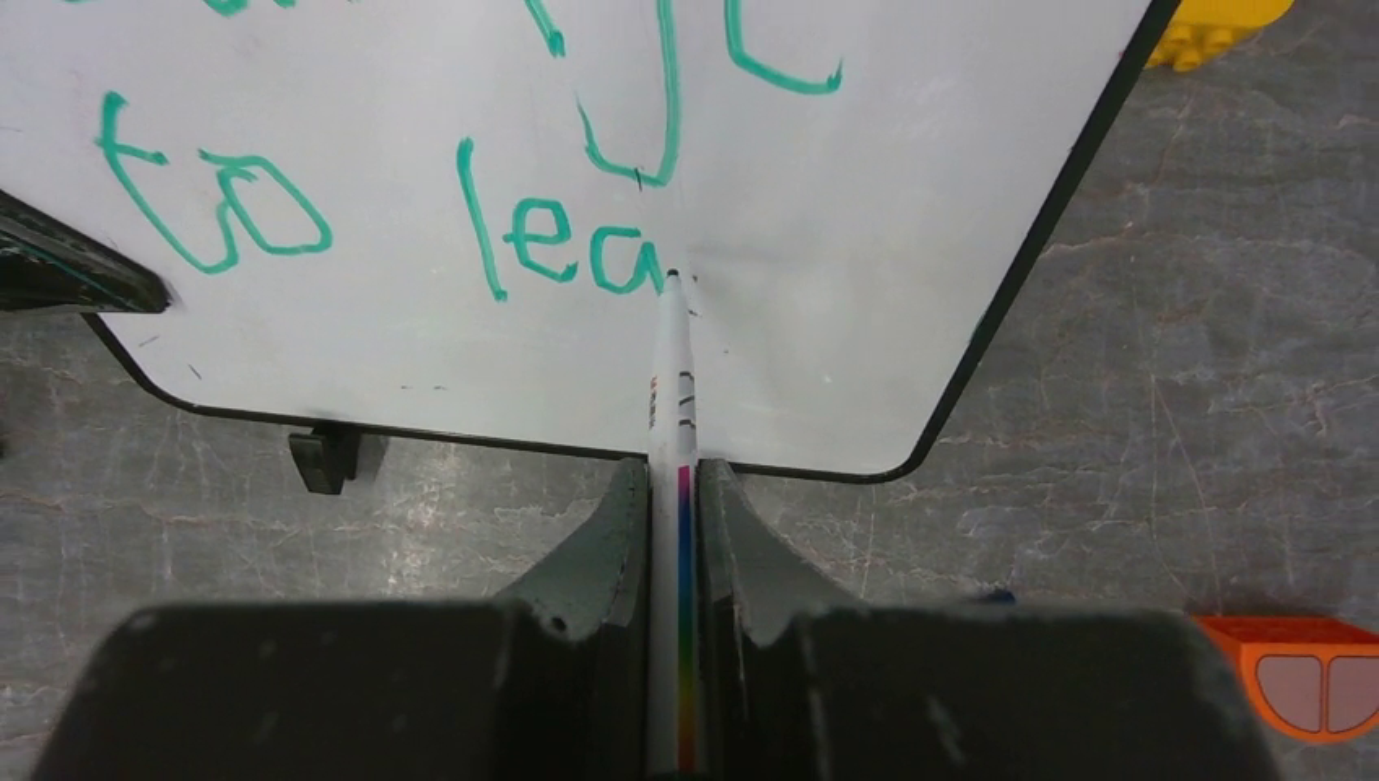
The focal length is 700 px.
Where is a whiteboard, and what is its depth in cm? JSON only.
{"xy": [408, 183], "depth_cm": 18.7}
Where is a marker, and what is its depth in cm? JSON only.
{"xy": [672, 454], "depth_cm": 13.9}
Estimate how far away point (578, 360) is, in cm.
23.2
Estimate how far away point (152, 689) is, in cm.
3.1
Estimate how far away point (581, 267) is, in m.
0.20
